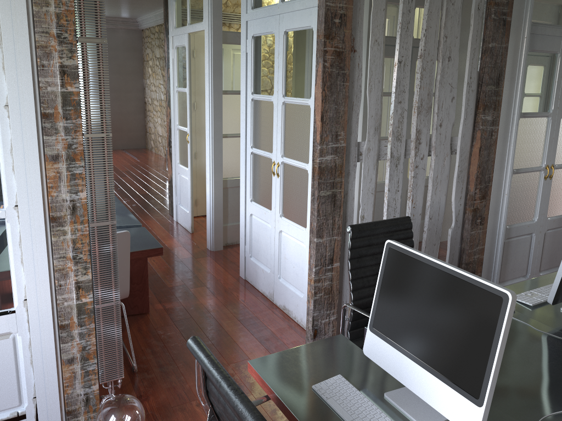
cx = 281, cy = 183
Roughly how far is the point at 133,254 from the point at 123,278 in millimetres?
331

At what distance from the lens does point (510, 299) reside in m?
1.25

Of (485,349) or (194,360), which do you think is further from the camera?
(194,360)

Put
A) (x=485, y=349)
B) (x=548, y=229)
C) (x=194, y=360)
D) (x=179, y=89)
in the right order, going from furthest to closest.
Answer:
(x=179, y=89), (x=548, y=229), (x=194, y=360), (x=485, y=349)

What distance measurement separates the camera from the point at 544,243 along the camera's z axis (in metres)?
3.95

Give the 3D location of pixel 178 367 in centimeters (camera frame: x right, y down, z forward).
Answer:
(-63, 113, 298)

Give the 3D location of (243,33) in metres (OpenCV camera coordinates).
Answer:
(-0.30, -1.20, 3.88)

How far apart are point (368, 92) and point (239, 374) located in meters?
1.83

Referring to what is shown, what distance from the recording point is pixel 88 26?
2.06 meters

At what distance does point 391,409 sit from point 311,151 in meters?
1.90

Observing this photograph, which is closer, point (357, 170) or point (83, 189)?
point (83, 189)

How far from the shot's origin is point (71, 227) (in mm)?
2144

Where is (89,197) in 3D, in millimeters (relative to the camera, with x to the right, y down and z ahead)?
(-842, 60, 2134)

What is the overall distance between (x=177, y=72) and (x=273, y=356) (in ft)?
14.1

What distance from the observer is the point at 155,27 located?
10364 millimetres

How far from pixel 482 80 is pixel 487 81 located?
0.03 m

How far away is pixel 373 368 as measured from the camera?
5.72ft

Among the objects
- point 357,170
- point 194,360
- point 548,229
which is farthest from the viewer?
point 357,170

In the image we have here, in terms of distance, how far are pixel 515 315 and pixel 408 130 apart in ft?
10.0

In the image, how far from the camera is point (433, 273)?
1469 mm

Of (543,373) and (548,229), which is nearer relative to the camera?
(543,373)

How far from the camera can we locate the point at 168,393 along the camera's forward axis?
107 inches

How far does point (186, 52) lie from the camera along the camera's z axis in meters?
5.11
